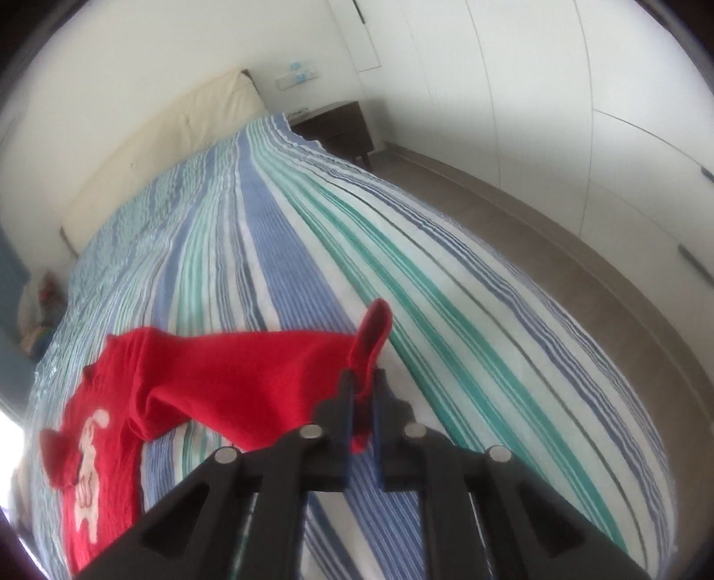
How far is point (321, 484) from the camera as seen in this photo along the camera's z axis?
0.06 m

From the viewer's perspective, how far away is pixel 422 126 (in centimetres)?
115.0

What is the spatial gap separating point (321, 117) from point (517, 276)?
1.41 meters

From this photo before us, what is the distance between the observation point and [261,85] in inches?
47.15

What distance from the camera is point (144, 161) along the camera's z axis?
1.04m

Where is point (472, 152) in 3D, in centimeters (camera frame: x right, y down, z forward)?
(47.1, -64.7, 95.2)

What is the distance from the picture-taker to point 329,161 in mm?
462

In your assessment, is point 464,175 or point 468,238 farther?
point 464,175

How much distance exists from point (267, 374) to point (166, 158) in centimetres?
163.7

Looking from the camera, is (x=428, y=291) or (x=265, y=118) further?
(x=265, y=118)

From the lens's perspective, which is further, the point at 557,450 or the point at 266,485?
the point at 557,450

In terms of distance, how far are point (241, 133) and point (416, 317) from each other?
4.645 feet

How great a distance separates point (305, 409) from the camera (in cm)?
13.7

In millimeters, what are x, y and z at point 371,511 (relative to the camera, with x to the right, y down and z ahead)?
(7, 109, 119)

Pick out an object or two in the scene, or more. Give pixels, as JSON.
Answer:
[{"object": "sleeve", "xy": [372, 330]}]

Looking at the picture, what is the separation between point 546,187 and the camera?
2.270 feet

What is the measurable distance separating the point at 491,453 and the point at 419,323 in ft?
0.39

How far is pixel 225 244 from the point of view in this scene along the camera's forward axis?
361 mm
